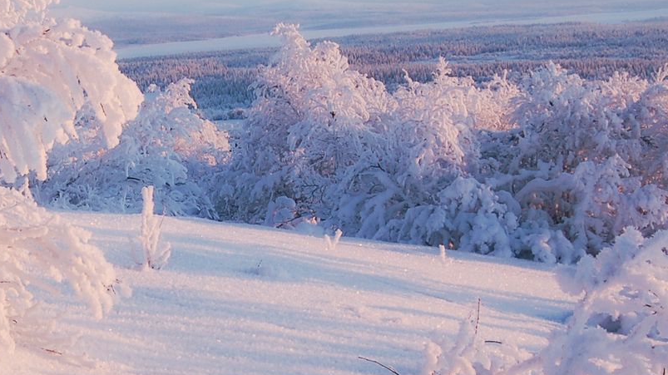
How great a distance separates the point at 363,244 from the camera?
9.68 metres

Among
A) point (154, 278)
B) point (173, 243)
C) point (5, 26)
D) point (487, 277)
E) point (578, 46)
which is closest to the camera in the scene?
point (5, 26)

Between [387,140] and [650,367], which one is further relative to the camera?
[387,140]

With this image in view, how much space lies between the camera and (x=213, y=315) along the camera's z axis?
193 inches

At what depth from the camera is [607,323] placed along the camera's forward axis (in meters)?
7.54

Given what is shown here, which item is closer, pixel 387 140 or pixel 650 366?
pixel 650 366

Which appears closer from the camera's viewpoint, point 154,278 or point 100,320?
point 100,320

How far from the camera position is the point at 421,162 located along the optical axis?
600 inches

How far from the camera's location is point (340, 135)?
1710 centimetres

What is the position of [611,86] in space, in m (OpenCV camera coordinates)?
(4.70, -1.78, 16.04)

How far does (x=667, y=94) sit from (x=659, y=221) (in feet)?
8.03

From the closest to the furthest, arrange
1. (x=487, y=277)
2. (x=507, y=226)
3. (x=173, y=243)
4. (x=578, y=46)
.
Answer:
(x=173, y=243)
(x=487, y=277)
(x=507, y=226)
(x=578, y=46)

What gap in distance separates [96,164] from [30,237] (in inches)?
630

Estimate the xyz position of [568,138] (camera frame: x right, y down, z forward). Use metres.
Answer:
(3.90, -0.84, 15.58)

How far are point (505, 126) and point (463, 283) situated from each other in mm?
12497

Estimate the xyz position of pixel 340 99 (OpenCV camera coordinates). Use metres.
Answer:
(0.07, -1.80, 17.40)

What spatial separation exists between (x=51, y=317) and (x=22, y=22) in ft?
4.52

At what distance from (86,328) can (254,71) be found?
51.8ft

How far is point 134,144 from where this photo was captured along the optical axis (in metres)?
18.4

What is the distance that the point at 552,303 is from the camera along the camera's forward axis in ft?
26.2

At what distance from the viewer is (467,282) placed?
26.7 ft

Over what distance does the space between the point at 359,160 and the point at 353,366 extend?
1219 cm

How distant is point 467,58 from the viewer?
68839mm
